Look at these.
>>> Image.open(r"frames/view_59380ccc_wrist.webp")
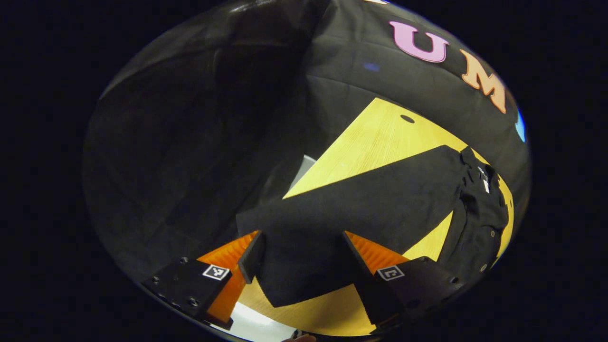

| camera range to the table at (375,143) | 24 centimeters |
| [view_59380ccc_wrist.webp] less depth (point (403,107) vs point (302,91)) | point (403,107) |
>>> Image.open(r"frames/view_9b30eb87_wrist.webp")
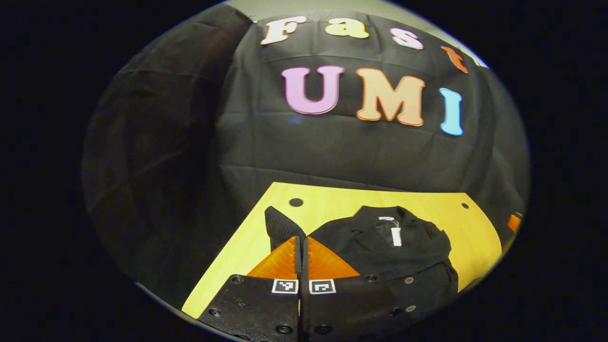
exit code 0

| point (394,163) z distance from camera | 61 centimeters |
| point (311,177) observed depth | 76 centimeters |
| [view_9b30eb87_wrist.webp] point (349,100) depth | 56 centimeters |
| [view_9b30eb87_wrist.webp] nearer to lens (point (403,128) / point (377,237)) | point (377,237) |
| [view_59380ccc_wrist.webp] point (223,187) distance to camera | 42 centimeters |
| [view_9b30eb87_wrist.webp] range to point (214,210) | 76 centimeters |
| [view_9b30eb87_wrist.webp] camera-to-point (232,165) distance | 82 centimeters |
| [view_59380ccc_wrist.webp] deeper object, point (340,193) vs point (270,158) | point (270,158) |
